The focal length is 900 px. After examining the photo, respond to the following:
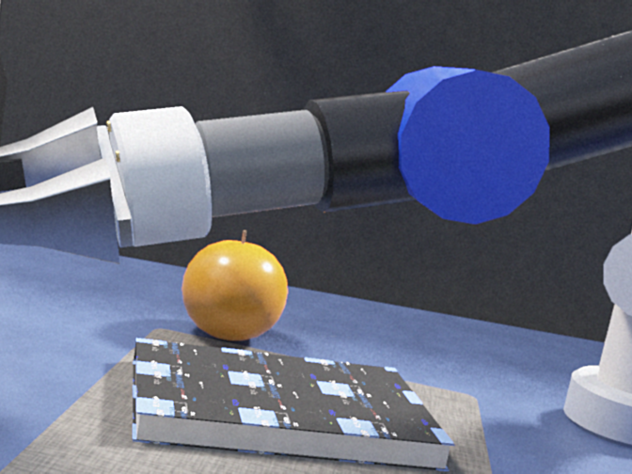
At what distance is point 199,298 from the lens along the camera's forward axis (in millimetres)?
681

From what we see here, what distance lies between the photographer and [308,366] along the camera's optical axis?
0.63 meters

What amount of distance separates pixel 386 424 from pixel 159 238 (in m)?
0.23

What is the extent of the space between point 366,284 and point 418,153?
0.59m

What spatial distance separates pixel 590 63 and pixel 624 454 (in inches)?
12.82

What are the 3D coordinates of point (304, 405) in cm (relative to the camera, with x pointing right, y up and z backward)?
(-0.7, -10.4, -55.6)

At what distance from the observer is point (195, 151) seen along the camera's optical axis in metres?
0.38

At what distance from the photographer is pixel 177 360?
59.2cm

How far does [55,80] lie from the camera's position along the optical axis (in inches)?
37.16

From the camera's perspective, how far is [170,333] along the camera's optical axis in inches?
27.61

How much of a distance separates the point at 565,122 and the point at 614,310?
0.29 meters

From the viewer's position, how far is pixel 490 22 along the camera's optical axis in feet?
3.07

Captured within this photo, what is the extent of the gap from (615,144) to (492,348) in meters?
0.44

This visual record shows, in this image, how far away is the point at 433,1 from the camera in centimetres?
93.1

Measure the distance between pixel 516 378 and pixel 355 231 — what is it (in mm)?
279

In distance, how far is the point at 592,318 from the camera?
3.259 feet

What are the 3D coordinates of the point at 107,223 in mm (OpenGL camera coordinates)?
(-85, 6, -364)

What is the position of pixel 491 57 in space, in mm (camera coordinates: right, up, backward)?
(182, 186, -942)
